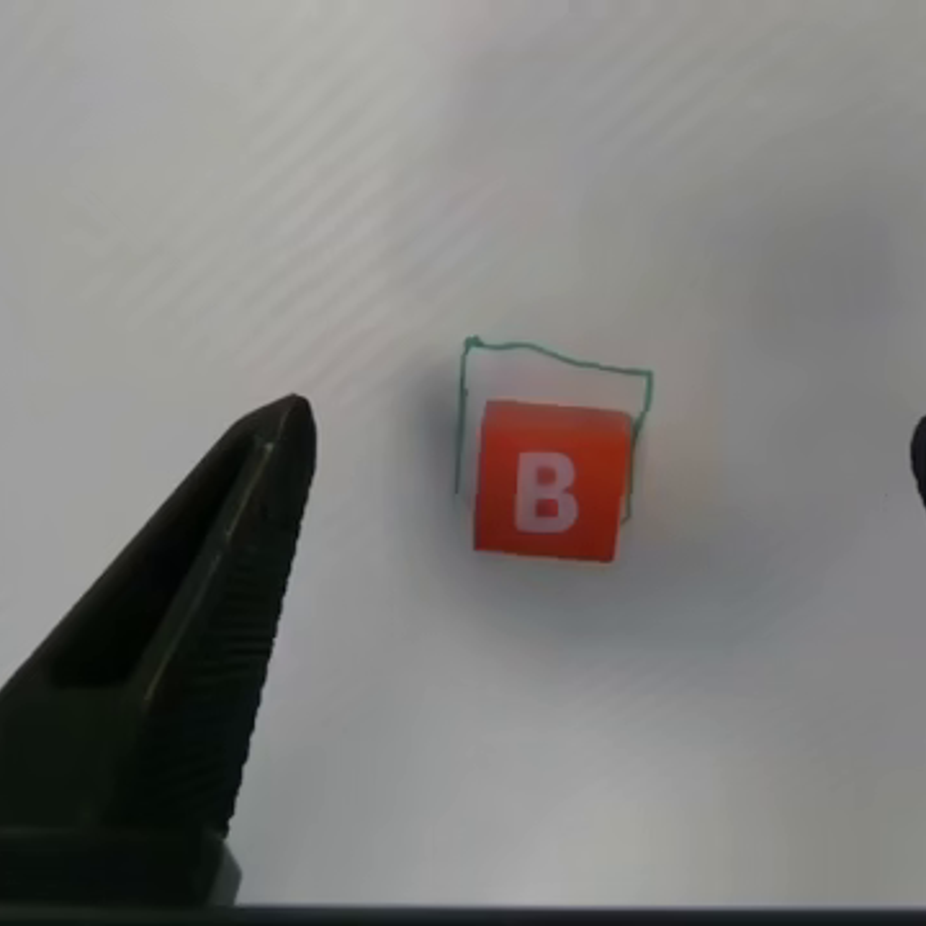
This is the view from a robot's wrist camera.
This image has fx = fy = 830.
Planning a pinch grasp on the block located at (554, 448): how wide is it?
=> Approximately 1.2 inches.
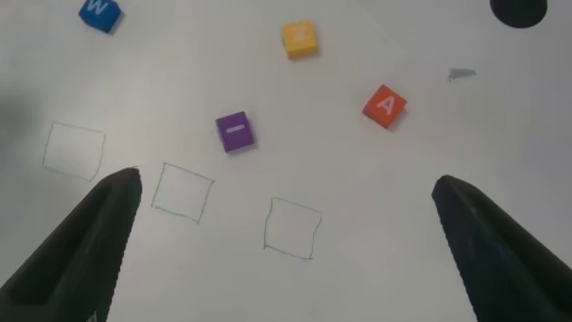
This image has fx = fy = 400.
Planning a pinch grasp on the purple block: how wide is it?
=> Approximately 1.1 inches.
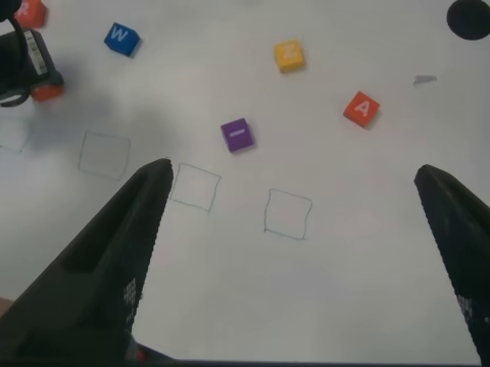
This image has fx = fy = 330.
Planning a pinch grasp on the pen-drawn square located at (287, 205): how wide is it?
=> Approximately 1.9 inches.
